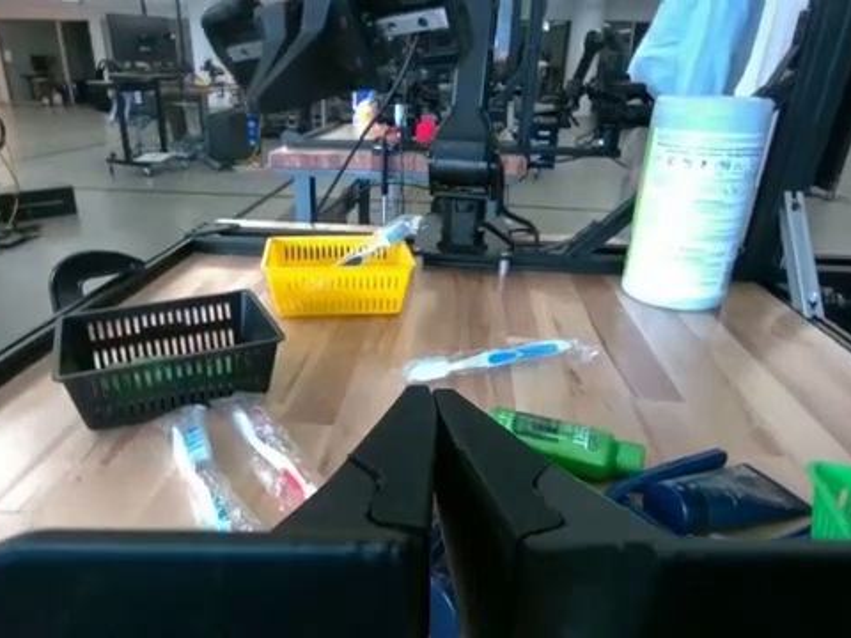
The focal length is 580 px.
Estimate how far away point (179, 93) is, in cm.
463.8
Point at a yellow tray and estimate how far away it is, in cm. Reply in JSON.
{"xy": [321, 289], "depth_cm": 57.6}
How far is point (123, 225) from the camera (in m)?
4.024
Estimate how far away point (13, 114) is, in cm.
482.1
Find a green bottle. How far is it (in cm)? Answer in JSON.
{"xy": [600, 458], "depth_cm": 34.9}
